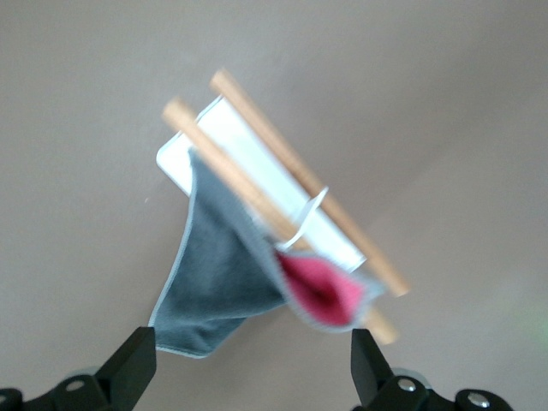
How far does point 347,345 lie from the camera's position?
0.399 metres

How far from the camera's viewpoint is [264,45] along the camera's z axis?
0.344m

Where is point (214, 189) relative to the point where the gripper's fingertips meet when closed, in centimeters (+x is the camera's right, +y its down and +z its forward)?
(-4.9, -8.1, 15.1)

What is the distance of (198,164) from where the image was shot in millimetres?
319

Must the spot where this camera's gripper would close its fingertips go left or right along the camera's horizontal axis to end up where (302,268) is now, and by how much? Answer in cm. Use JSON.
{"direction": "right", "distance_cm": 3.0}

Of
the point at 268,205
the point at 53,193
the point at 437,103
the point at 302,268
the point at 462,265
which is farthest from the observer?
the point at 462,265

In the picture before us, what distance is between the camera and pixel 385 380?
4.34 inches

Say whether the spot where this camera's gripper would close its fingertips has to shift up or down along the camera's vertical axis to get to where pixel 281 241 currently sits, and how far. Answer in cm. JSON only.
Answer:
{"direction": "up", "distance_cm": 4.0}

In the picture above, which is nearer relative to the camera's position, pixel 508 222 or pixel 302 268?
pixel 302 268

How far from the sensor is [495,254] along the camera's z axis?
0.438 metres

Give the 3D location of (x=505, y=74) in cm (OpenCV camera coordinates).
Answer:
(28.9, -17.0, 41.6)

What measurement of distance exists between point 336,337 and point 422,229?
0.552 ft

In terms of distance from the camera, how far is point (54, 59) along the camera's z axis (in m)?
0.303

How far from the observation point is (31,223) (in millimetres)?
309

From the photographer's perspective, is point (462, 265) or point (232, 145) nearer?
point (232, 145)

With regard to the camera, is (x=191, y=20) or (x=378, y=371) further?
(x=191, y=20)

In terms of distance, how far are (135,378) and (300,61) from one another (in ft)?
1.080

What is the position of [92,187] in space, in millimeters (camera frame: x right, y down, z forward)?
(-178, -21, 319)

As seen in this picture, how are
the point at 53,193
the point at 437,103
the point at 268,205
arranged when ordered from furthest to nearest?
1. the point at 437,103
2. the point at 53,193
3. the point at 268,205

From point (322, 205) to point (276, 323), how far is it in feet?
0.577

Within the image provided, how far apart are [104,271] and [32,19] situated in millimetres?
239

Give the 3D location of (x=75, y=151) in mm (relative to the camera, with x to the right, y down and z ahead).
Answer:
(-191, -55, 313)

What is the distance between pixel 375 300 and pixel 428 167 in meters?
0.175

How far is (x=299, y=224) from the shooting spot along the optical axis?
23.8cm

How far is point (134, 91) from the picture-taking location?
0.320 metres

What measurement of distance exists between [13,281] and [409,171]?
432mm

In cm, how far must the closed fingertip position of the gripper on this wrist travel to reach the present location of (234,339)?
22.0
